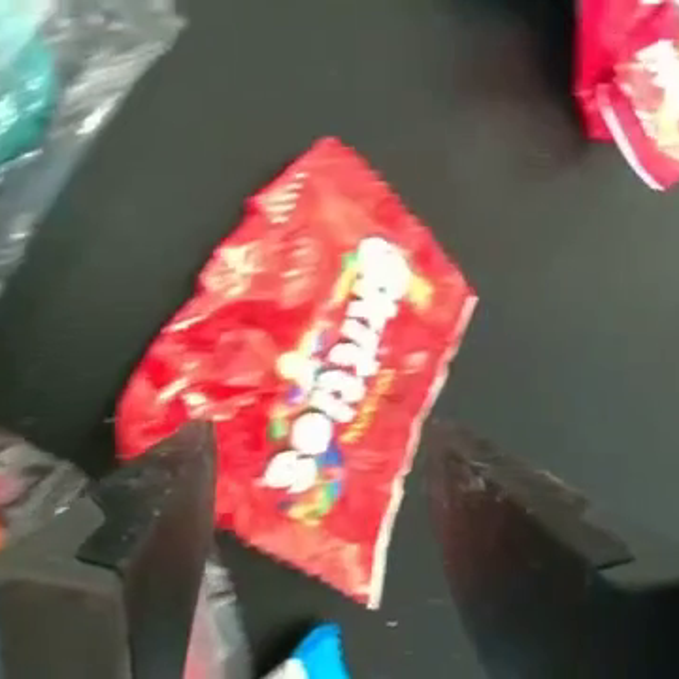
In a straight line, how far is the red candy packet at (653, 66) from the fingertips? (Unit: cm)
15.0 centimeters.
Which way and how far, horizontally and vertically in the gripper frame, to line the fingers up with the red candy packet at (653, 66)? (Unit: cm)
Right by 9.7 centimeters / up by 7.1 centimeters.
